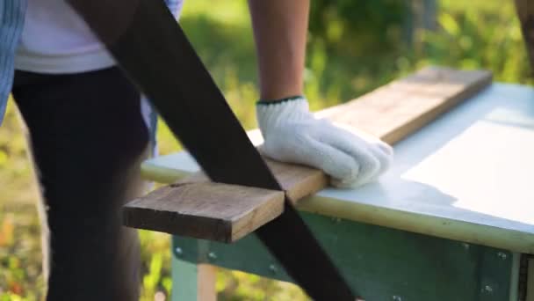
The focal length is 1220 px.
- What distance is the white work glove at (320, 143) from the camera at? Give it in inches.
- 54 inches
